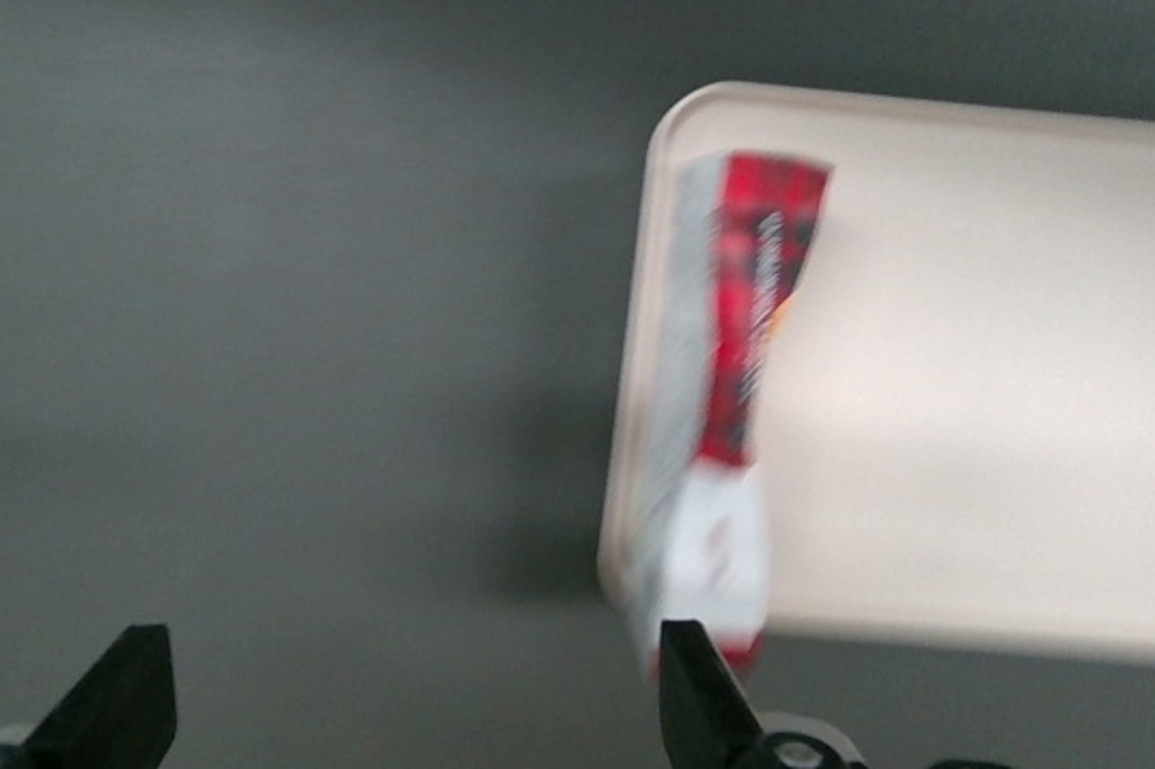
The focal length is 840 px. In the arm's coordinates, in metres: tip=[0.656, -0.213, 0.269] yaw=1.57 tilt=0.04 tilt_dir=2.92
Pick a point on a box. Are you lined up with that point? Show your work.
Box: pixel (746, 416)
Going straight down, the gripper lands at: (440, 398)
Offset right in the image ≈ 0.123 m
Offset up in the image ≈ 0.007 m, after correcting for the viewing angle (in raw pixels, the point is below the landing spot)
Image right, in the arm's axes = (cos(yaw), sin(yaw)) = (cos(1.57), sin(1.57)) = (0.001, 1.000)
Image up, in the arm's axes = (-sin(yaw), cos(yaw)) = (-1.000, 0.001)
Move = offset right * image right + offset up * image up = 0.123 * (0.001, 1.000) + 0.007 * (-1.000, 0.001) = (-0.007, 0.123) m
Target = tip + move = (0.656, -0.213) + (-0.007, 0.123) = (0.649, -0.090) m
Distance to move = sqrt((-0.007)^2 + 0.123^2) = 0.123 m
Lined up (within 0.02 m)? 0.123 >= 0.02, so no
